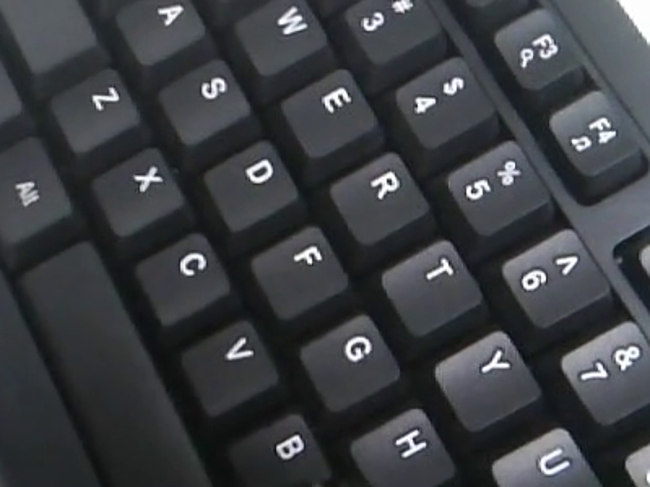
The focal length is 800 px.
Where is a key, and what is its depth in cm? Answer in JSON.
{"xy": [30, 215], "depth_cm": 15.2}
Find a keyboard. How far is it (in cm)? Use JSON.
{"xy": [239, 250], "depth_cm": 14.7}
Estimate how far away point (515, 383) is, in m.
0.135
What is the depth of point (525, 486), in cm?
13.1
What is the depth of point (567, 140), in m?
0.141
